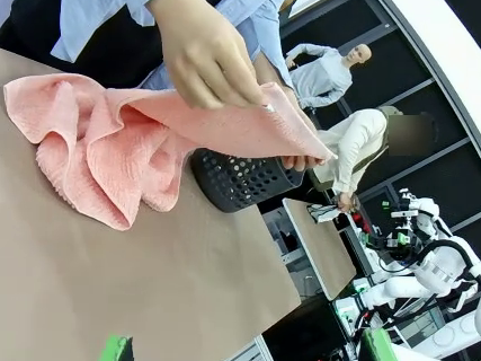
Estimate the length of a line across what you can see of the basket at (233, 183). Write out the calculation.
Physical size ~ 22.7 cm
Edges: (196, 178), (291, 189)
Size in the image = sqrt((291 - 196)**2 + (189 - 178)**2) = 96 px
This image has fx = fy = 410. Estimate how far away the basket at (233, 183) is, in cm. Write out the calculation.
Distance from the camera = focal length * physical size / size in the image = 410 * 22.7 / 96 = 96.9 cm
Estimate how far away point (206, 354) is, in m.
0.67
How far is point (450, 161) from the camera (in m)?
4.49
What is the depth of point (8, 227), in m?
0.42
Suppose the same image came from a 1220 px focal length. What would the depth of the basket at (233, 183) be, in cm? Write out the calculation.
Distance from the camera = focal length * physical size / size in the image = 1220 * 22.7 / 96 = 288.5 cm
